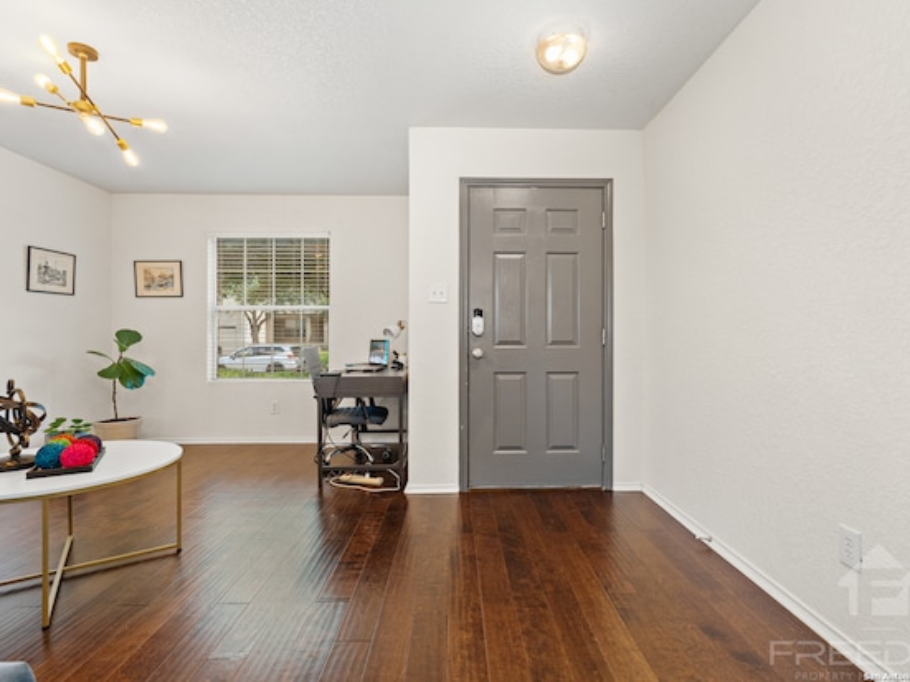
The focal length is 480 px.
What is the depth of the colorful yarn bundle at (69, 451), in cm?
192.4
